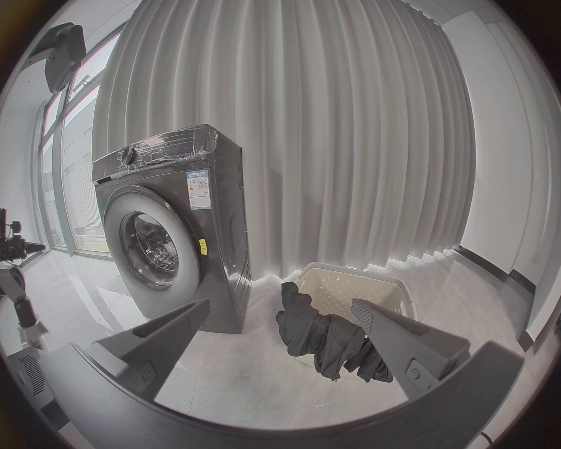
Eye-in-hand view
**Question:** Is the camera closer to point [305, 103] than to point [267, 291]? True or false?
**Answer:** true

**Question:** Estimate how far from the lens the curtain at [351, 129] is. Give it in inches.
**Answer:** 28.8

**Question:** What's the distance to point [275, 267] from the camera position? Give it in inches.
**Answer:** 39.7

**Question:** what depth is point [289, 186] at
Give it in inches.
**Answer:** 32.5

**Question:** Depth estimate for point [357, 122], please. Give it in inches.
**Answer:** 27.4

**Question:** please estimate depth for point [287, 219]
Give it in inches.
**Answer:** 34.5

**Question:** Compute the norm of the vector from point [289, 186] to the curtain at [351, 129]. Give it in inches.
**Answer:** 19.4

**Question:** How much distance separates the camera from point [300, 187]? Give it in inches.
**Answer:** 35.2

